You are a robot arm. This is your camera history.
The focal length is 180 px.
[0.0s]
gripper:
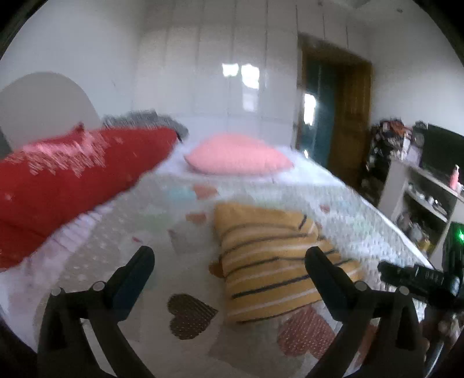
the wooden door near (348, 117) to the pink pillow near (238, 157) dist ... 286.9 cm
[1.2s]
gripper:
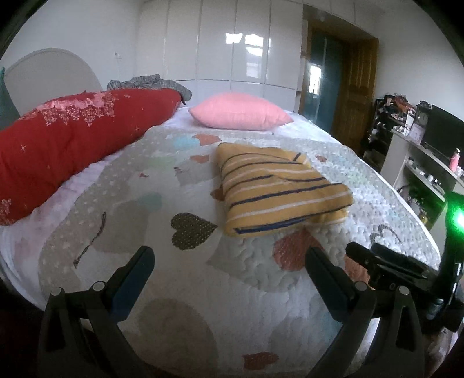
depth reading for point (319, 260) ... 8.6 cm
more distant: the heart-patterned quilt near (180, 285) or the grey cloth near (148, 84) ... the grey cloth
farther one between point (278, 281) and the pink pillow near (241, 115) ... the pink pillow near (241, 115)
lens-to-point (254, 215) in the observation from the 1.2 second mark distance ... 23.0 cm
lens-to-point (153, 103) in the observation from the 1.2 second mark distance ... 63.9 cm
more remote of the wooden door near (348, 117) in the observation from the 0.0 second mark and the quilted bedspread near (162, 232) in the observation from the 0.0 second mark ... the wooden door
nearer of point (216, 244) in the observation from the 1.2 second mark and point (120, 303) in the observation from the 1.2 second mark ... point (120, 303) in the observation from the 1.2 second mark
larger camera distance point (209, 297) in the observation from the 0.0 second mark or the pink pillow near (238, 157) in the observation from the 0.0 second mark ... the pink pillow near (238, 157) in the observation from the 0.0 second mark
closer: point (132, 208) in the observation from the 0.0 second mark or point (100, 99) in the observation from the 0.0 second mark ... point (132, 208) in the observation from the 0.0 second mark
